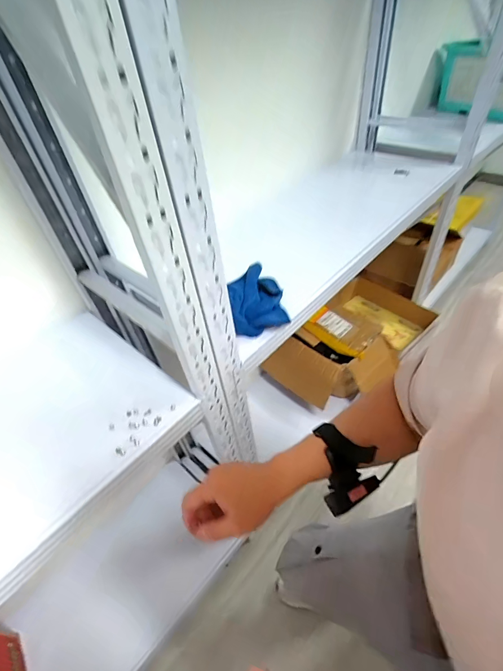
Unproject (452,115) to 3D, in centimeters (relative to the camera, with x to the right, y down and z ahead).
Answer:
(85.6, -93.8, 142.8)

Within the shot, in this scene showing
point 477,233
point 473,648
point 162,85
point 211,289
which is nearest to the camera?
point 473,648

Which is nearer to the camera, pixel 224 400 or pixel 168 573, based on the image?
pixel 224 400

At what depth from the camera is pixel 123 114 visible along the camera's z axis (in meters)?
0.295

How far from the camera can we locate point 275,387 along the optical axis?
1.589m

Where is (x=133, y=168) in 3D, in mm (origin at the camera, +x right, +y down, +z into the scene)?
(-112, -159, 319)

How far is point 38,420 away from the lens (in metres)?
0.743

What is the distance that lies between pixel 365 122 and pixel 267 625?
1.880 m

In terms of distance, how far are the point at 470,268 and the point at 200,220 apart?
225.1cm

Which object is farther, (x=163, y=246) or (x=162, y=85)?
(x=163, y=246)

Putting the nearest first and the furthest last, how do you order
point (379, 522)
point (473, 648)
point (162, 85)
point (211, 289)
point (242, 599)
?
point (473, 648) < point (162, 85) < point (211, 289) < point (379, 522) < point (242, 599)

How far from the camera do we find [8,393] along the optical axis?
0.760m

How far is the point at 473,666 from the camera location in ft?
0.840

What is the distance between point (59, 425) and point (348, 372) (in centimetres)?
100.4

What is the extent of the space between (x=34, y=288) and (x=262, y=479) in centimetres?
64.0

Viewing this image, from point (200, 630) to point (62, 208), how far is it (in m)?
1.306

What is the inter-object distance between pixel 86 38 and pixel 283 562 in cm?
92.1

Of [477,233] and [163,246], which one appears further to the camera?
[477,233]

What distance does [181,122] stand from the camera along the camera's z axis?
339mm

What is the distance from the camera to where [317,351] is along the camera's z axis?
4.512ft

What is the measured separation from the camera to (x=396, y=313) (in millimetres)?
1730

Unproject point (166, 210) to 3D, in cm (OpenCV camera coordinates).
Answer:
(-9.3, -13.8, 36.8)

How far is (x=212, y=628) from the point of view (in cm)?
110.5
